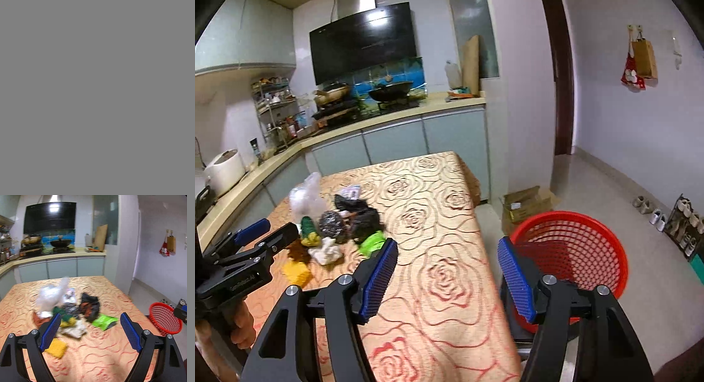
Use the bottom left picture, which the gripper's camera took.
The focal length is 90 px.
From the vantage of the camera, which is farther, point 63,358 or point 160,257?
point 160,257

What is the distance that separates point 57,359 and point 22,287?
475mm

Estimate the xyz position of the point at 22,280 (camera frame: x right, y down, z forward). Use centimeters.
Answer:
(-84.8, -10.7, 83.4)

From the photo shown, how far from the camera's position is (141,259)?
207.4 centimetres

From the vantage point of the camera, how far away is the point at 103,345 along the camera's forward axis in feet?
0.64

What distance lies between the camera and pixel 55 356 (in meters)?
0.14

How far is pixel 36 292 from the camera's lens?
0.39 meters

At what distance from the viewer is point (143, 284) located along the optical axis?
6.994 ft

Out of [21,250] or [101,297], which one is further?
[21,250]

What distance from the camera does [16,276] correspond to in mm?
781

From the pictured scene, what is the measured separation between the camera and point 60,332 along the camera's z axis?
20.7cm

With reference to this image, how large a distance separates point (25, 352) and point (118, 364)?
23.2 centimetres

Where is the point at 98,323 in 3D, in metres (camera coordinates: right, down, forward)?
(0.015, 0.101, 0.249)

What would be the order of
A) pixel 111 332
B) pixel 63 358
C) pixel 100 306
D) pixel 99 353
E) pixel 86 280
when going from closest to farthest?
pixel 63 358 < pixel 99 353 < pixel 111 332 < pixel 100 306 < pixel 86 280

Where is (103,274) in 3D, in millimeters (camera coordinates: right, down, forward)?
(138, -200, 1272)

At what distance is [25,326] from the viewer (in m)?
0.21

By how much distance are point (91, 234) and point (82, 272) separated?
33.36 inches

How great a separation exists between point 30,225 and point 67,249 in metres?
0.76

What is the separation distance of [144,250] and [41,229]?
89.78 inches

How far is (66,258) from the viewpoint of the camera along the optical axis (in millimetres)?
971

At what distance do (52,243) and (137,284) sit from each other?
7.196 feet

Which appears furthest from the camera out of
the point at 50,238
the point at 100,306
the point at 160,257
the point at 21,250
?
the point at 160,257

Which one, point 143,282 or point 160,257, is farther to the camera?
point 143,282
